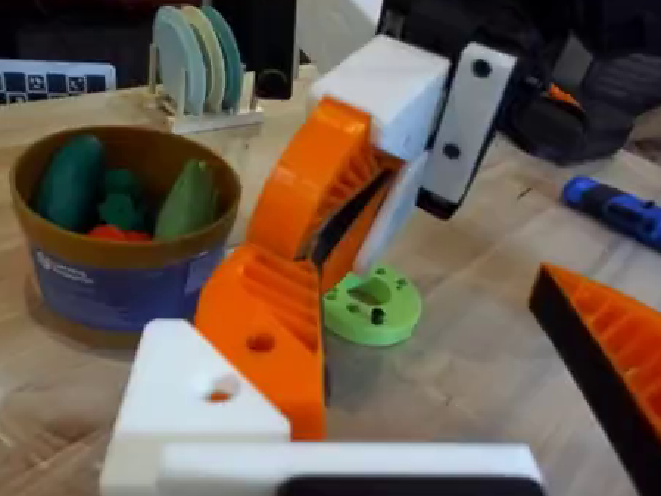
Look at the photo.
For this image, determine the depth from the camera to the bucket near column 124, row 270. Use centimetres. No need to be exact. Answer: 28 centimetres
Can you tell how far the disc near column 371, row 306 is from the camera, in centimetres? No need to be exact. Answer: 40 centimetres
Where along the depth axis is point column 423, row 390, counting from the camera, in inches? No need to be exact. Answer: 15 inches
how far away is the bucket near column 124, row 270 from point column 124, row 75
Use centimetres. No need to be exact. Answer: 178 centimetres
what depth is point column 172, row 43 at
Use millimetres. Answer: 559 millimetres
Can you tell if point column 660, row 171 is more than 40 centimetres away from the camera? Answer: Yes
